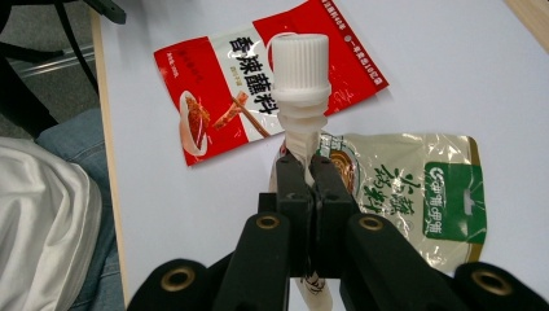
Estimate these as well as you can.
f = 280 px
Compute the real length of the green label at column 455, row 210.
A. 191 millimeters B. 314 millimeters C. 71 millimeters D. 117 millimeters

C

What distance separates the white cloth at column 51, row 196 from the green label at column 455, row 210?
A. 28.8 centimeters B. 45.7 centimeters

B

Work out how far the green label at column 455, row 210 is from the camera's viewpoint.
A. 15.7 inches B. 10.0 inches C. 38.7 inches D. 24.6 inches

B

